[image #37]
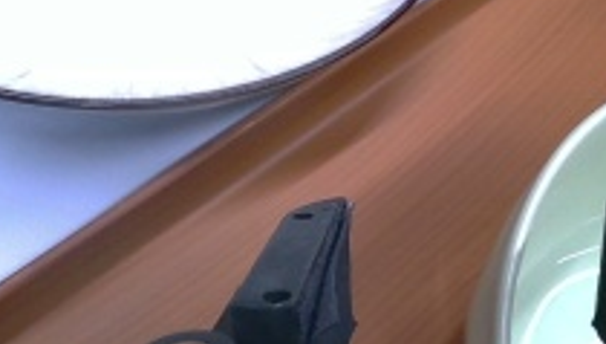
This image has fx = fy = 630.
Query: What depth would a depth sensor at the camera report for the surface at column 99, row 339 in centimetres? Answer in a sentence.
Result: In camera coordinates, the surface at column 99, row 339 has a depth of 17 centimeters.
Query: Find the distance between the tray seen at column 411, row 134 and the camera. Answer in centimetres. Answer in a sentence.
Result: The camera is separated from the tray seen at column 411, row 134 by 22 centimeters.
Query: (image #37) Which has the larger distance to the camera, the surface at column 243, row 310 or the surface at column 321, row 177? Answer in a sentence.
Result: Between the surface at column 243, row 310 and the surface at column 321, row 177, the greater distance from the camera belongs to the surface at column 321, row 177.
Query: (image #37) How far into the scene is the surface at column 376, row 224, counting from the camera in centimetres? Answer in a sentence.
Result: The photo places the surface at column 376, row 224 at a depth of 21 centimeters.
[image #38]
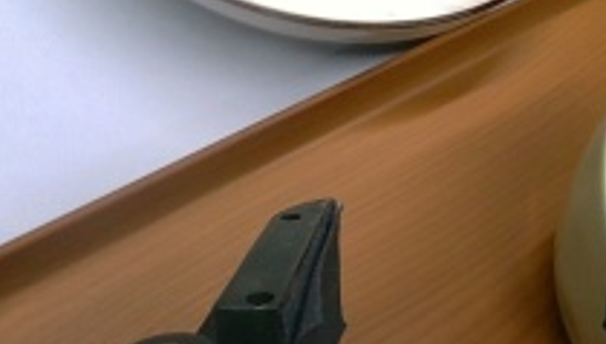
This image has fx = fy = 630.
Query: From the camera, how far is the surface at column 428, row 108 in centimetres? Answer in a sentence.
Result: The distance from the camera to the surface at column 428, row 108 is 26 centimeters.
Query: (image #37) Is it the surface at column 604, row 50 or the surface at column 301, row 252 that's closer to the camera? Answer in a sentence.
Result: Weighing the surface at column 604, row 50 against the surface at column 301, row 252 for camera distance, the nearer is the surface at column 301, row 252.
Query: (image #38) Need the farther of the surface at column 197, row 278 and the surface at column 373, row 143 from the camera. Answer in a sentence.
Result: Given the surface at column 197, row 278 and the surface at column 373, row 143, the farther one from the lens is the surface at column 373, row 143.
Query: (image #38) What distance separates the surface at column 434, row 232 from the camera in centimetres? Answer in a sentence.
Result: The range from the camera to the surface at column 434, row 232 is 23 centimeters.
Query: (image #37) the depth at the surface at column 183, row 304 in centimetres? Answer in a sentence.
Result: The distance from the camera to the surface at column 183, row 304 is 18 centimeters.
